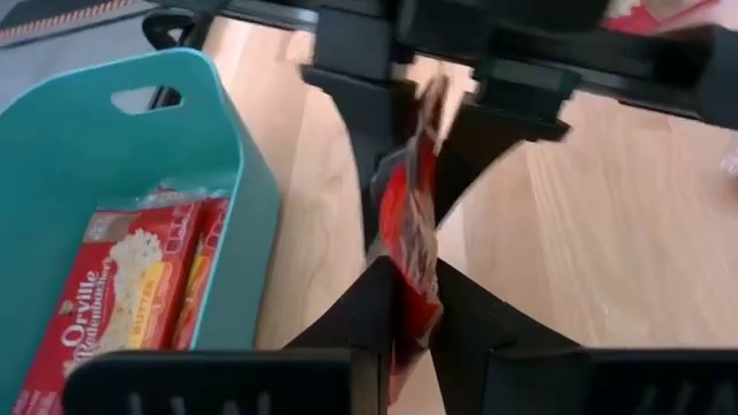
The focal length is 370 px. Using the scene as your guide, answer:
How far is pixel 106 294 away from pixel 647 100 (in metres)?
0.33

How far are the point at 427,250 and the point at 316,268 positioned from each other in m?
0.20

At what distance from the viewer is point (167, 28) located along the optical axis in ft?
1.52

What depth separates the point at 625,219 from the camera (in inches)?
9.14

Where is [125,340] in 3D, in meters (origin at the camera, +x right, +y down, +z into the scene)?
(-0.165, 0.086, 0.247)

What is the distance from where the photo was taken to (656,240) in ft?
0.73

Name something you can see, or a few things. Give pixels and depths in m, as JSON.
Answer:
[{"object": "bag", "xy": [411, 249], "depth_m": 0.089}]

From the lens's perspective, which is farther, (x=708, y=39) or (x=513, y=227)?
(x=513, y=227)

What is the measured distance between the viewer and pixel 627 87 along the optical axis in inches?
4.16

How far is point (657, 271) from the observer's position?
8.43 inches

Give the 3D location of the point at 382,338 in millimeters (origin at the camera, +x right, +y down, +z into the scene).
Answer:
(2, 22, 66)

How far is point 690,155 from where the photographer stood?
0.24 m

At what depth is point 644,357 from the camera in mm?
34

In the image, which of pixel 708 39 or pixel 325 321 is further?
pixel 708 39

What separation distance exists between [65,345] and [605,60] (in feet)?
1.14

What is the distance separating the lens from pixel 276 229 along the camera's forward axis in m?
0.30

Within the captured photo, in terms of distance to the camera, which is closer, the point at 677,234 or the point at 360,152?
the point at 360,152

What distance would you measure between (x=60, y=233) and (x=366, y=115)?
301 mm
